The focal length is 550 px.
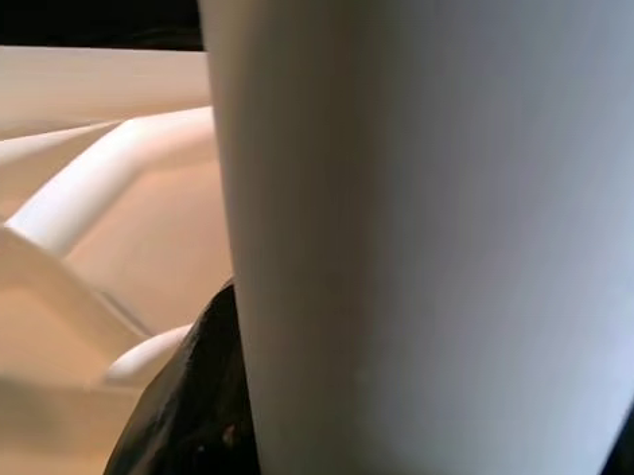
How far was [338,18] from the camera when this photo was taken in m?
0.04

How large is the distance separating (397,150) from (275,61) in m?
0.01

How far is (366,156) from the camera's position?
0.05m

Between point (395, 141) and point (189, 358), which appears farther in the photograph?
point (189, 358)

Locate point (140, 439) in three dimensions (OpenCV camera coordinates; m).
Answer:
(-0.019, 0.022, 0.060)

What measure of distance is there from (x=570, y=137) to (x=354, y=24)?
2.0 centimetres

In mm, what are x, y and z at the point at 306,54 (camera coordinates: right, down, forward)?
(-1, -15, 44)

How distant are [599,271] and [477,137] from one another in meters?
0.02

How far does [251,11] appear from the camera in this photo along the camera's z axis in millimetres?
46

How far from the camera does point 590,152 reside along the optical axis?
0.04m

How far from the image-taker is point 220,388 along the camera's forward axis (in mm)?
62

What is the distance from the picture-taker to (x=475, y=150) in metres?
0.04

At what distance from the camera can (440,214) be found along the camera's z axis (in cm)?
4.7

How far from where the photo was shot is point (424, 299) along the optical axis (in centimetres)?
5.1

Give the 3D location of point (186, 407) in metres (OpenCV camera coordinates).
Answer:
(-0.014, 0.018, 0.060)

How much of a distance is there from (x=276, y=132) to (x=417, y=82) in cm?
1.4

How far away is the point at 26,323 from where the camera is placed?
0.614ft

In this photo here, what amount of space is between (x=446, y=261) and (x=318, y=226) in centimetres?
1.2
